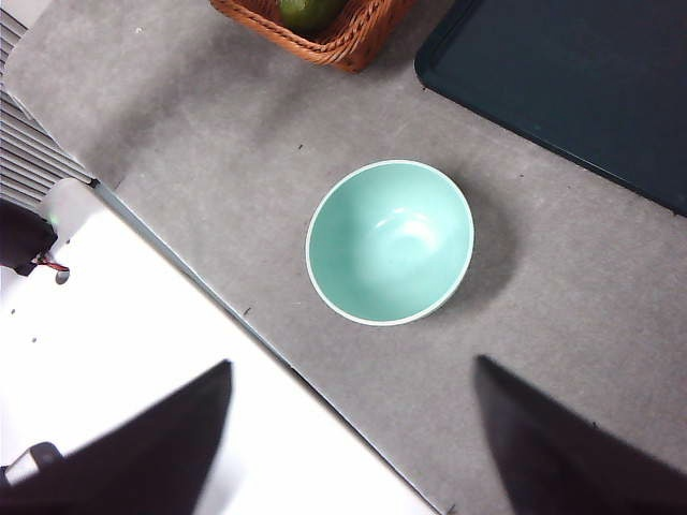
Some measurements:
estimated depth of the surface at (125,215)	520 millimeters
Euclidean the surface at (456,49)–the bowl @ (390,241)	180 millimeters
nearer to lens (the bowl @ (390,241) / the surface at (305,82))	the bowl @ (390,241)
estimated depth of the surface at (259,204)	450 millimeters
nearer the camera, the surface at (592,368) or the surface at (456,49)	the surface at (592,368)
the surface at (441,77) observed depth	417 millimeters
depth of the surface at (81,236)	515 millimeters
